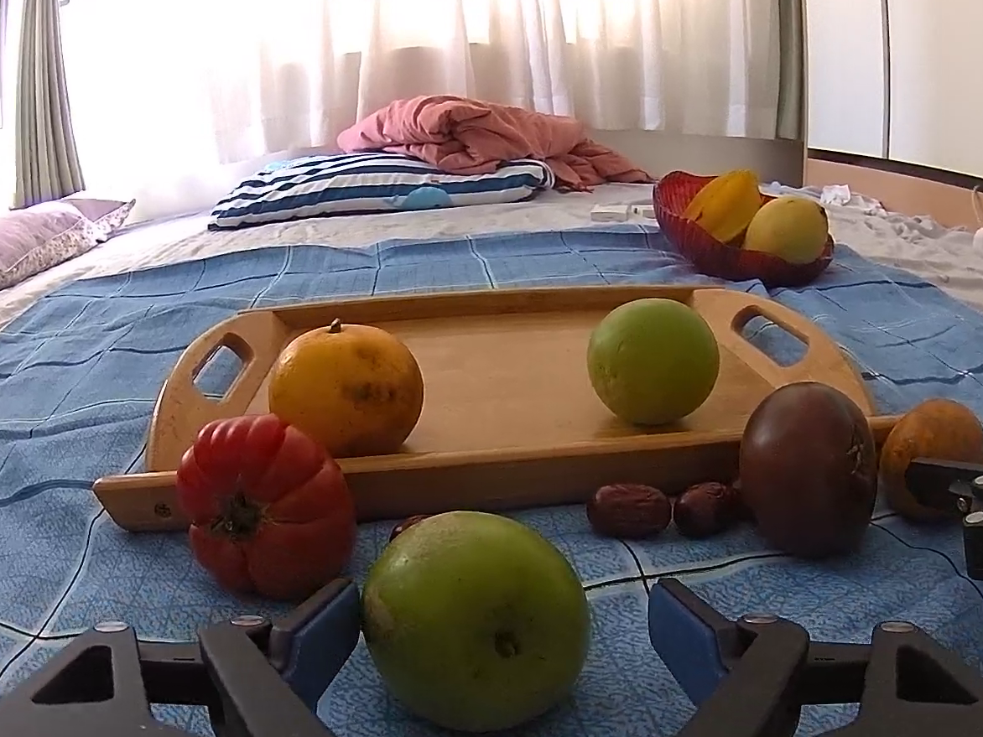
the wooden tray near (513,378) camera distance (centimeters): 34.7
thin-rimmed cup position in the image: not in frame
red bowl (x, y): (689,240)
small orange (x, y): (933,445)
